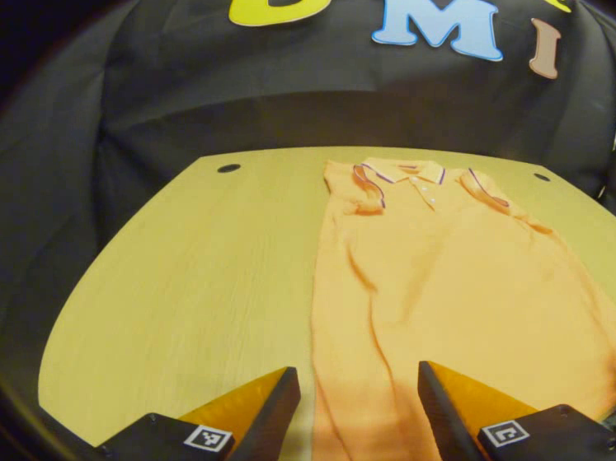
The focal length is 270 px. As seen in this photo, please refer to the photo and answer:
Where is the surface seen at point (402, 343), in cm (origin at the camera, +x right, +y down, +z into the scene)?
(7.8, 11.0, 19.5)

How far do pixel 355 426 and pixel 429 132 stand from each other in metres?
0.809

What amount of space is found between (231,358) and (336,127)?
70.2 centimetres

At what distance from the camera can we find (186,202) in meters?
0.495

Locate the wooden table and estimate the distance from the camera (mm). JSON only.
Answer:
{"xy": [183, 281], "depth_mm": 294}

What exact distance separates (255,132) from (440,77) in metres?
0.569

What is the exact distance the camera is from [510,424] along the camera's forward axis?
0.147 feet

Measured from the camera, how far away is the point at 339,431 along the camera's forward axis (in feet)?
0.441

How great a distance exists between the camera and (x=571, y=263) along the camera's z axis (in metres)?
0.246

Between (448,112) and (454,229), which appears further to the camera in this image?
(448,112)

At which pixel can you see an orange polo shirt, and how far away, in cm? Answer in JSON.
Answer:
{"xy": [439, 281], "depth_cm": 25.3}

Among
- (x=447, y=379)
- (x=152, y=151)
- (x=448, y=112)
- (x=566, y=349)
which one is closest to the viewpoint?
(x=447, y=379)

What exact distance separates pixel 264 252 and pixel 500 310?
0.947 ft

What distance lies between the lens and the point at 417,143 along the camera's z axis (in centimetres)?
71.0

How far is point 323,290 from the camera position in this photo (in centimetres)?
26.3

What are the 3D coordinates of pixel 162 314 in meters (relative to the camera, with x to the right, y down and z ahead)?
(-0.167, 0.099, 0.249)

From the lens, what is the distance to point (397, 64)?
0.578 metres

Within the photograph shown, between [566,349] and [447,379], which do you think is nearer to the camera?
[447,379]

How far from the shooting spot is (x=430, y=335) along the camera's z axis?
199mm
